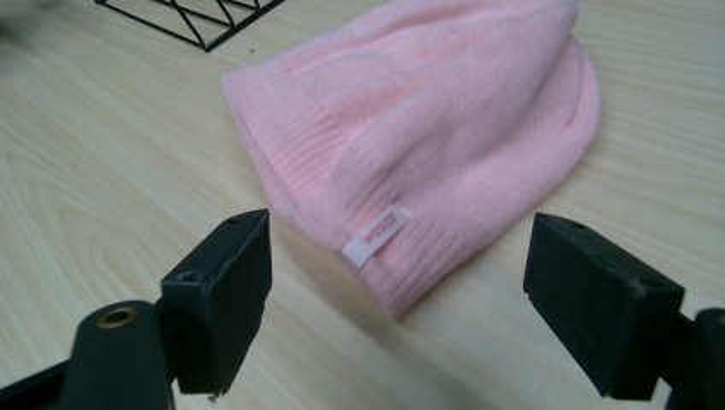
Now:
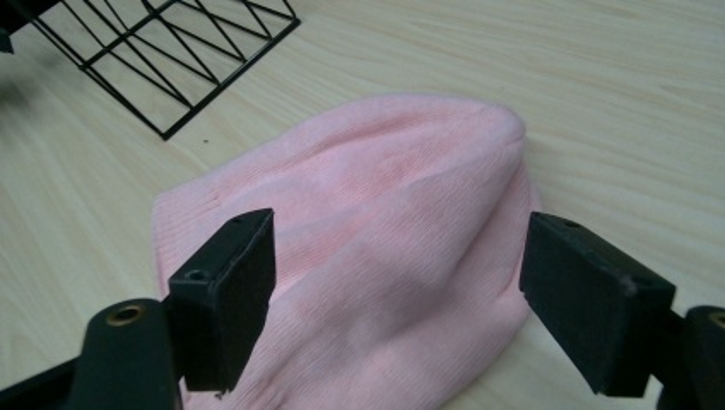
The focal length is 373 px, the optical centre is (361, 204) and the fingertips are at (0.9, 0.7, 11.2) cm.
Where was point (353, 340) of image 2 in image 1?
[449, 157]
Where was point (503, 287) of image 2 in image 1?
[568, 122]
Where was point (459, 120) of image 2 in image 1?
[514, 5]
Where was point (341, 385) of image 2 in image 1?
[443, 191]
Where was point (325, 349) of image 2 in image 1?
[429, 158]
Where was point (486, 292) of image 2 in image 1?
[555, 124]
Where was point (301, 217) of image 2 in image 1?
[383, 73]
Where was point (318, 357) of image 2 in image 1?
[423, 165]
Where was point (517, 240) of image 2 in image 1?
[576, 86]
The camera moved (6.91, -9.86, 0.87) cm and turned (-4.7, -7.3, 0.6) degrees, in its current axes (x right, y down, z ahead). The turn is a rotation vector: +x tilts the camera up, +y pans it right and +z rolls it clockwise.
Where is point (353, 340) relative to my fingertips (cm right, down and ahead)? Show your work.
In image 1: (449, 157)
Lens distortion: small
Without the rotation = (449, 157) rotated by (4.7, 7.3, -0.6) degrees = (502, 122)
Shift in y = 122 - 340 = -218 px
Pixels from centre = 122 - 204 = -82 px
Depth = (focal length * move down - pixels from centre * move ahead) / shift = (373 * (-9.86) - (-82) * 0.87) / (-218) = (-3677.78 - (-71.34)) / (-218) = -3606.44 / (-218) = 16.5 cm
Right of the camera = (x - centre x) * depth / focal length = (353 - 361) * 16.5 / 373 = -0.4 cm
Down from the camera = (y - centre y) * depth / focal length = (340 - 204) * 16.5 / 373 = 6.0 cm
Offset = (right, down, depth) - fingertips = (-0.4, 6.0, 16.5) - (0.9, 0.7, 11.2) = (-1.3, 5.3, 5.3) cm
Would closing now pinch that exact spot? no
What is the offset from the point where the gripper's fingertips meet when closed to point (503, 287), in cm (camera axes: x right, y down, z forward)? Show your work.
In image 1: (568, 122)
Lens distortion: small
Without the rotation = (568, 122) rotated by (4.7, 7.3, -0.6) degrees = (640, 78)
Shift in y = 78 - 287 = -209 px
Pixels from centre = 78 - 204 = -126 px
Depth = (focal length * move down - pixels from centre * move ahead) / shift = (373 * (-9.86) - (-126) * 0.87) / (-209) = (-3677.78 - (-109.62)) / (-209) = -3568.16 / (-209) = 17.1 cm
Right of the camera = (x - centre x) * depth / focal length = (503 - 361) * 17.1 / 373 = 6.5 cm
Down from the camera = (y - centre y) * depth / focal length = (287 - 204) * 17.1 / 373 = 3.8 cm
Offset = (right, down, depth) - fingertips = (6.5, 3.8, 17.1) - (0.9, 0.7, 11.2) = (5.6, 3.1, 5.9) cm
Would closing now pinch that exact spot? no
